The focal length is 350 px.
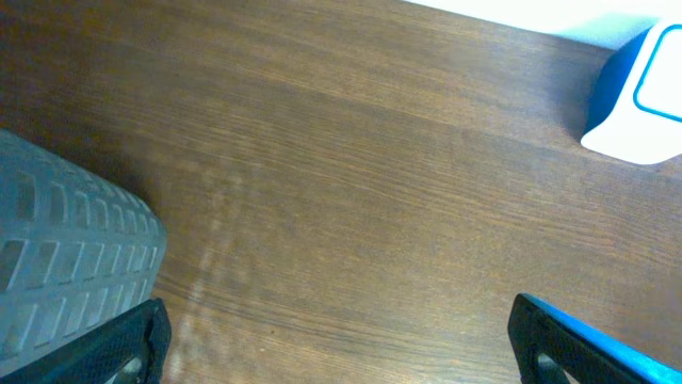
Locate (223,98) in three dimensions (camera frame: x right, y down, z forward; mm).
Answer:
(-144, -114, 418)

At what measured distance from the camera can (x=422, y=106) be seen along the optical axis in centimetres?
41.7

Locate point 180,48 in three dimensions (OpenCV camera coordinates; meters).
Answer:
(-0.203, -0.181, 0.431)

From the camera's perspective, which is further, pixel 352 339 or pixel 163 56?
pixel 163 56

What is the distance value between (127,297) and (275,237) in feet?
0.487

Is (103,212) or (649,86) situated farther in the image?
(649,86)

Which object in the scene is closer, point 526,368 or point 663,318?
point 526,368

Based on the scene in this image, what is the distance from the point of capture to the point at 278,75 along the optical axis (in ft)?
1.392

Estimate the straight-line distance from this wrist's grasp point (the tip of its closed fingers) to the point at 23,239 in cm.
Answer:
18.3

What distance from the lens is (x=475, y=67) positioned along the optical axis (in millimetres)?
426

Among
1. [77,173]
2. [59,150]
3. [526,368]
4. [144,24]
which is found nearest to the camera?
[526,368]

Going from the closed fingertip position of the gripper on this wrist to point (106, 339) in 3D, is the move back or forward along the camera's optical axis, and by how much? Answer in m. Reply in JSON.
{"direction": "back", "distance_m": 0.022}

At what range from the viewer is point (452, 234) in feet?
1.271

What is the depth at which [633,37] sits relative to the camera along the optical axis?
1.213ft

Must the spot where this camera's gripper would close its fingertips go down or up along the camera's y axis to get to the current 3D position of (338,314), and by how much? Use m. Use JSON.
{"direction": "down", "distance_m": 0.096}

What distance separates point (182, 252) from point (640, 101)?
0.505m

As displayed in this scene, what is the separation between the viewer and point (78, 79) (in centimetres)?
42.2

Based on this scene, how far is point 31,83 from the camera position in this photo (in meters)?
0.420

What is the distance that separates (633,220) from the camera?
1.283 ft

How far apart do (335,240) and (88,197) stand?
22.9 cm

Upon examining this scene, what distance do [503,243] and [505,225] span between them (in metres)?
0.021

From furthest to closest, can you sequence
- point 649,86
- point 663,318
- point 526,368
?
point 663,318, point 649,86, point 526,368

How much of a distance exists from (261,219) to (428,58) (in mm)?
282

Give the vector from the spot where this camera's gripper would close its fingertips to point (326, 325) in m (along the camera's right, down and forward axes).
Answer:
(-0.016, 0.108, 0.273)

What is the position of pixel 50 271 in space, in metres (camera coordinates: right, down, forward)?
(-0.171, 0.046, 0.200)

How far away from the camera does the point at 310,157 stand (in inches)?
15.90

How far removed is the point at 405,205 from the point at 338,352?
6.85 inches
